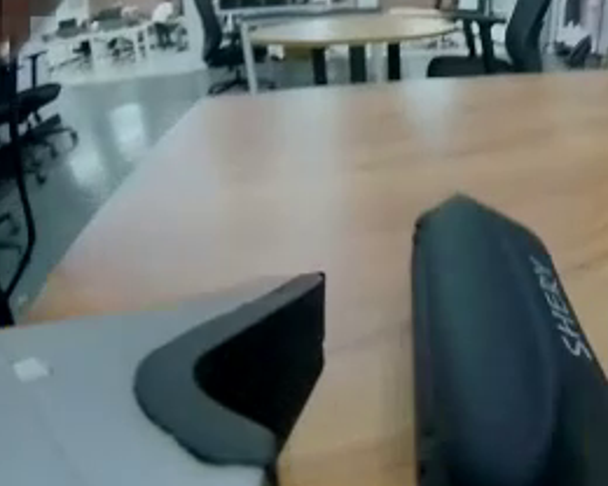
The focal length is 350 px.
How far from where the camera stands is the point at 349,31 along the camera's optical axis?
1229 mm

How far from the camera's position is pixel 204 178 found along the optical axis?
1.148 ft

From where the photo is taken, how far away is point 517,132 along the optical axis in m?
0.32

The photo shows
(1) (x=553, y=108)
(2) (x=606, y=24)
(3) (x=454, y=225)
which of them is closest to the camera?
(3) (x=454, y=225)

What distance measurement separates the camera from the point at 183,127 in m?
0.47

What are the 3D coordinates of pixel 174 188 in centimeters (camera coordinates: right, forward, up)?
(-11.8, 34.4, 4.4)

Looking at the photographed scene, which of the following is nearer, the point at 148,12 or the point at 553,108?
the point at 553,108

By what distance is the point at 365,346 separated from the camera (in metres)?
0.18

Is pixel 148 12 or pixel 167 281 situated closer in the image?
pixel 167 281

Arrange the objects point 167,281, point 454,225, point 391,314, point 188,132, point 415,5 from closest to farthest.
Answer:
point 454,225 → point 391,314 → point 167,281 → point 188,132 → point 415,5

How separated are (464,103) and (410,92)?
0.10m

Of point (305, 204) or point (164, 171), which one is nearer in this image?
point (305, 204)

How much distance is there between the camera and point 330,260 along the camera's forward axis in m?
0.23

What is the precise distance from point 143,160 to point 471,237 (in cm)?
36.5

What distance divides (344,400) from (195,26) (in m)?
4.88

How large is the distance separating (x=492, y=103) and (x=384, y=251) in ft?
1.04

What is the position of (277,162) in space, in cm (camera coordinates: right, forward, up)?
(-2.8, 35.6, 7.5)

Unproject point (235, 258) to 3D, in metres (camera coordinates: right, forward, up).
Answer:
(-0.044, 0.254, -0.010)

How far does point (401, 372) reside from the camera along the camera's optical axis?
16.2 cm

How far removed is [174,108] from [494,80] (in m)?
3.37

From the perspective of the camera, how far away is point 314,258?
237mm

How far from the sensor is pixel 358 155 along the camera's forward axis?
1.119 feet

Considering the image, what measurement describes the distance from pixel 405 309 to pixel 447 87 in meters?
0.43
